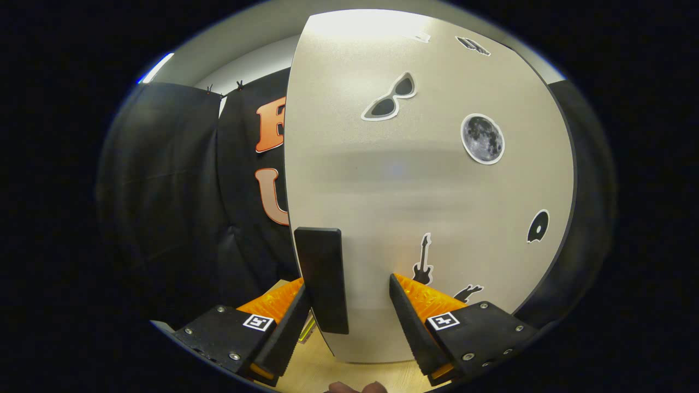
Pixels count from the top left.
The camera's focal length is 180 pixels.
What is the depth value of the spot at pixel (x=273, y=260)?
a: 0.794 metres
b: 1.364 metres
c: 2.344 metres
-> a
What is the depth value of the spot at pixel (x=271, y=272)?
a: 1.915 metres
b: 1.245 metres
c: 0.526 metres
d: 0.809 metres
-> d
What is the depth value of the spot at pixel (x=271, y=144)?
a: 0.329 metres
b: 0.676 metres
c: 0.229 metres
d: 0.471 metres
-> b
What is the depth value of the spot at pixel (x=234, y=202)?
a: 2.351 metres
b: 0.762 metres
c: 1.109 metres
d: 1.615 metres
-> b
